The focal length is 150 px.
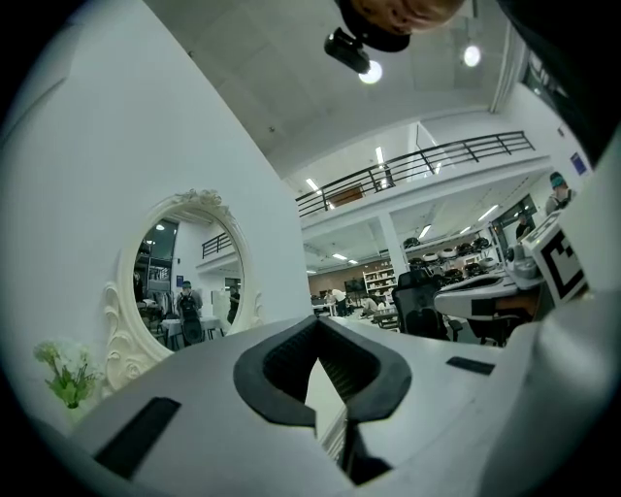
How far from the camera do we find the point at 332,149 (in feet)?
12.900

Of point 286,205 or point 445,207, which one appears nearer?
point 286,205

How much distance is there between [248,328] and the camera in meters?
0.560

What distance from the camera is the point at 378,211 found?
281.1cm

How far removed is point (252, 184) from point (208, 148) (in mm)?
346

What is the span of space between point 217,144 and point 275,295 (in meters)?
0.918

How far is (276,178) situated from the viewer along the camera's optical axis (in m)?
1.199

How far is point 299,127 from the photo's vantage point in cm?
362.6

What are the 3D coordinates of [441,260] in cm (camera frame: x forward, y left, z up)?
(222.0, -237.4, -25.4)

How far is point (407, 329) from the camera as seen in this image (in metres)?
1.252

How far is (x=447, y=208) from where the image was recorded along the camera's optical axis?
9.080 feet

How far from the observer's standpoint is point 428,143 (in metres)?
3.031

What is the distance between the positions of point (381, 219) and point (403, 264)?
965 mm

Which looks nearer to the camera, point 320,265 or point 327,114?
point 327,114

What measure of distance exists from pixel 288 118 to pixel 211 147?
416.7 cm

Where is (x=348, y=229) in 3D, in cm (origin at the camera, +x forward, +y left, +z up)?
(341.6, -84.4, 41.6)

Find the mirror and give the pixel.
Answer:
(189, 291)

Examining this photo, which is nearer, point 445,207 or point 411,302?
point 411,302
